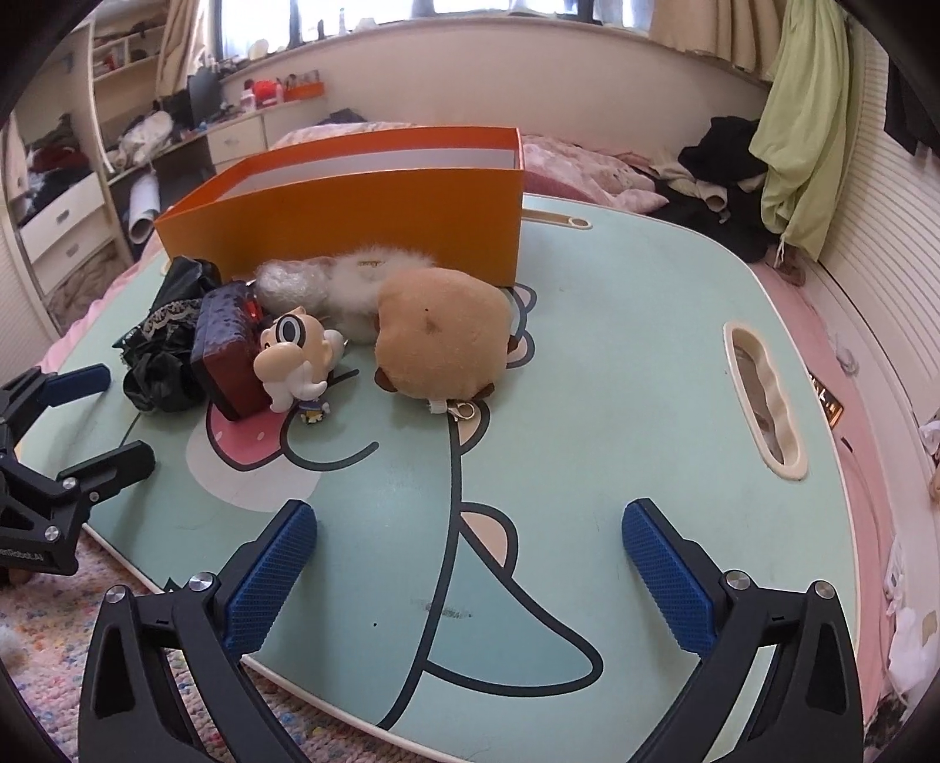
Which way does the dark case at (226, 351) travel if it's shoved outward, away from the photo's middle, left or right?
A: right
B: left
B
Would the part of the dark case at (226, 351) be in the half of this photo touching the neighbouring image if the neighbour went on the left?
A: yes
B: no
A
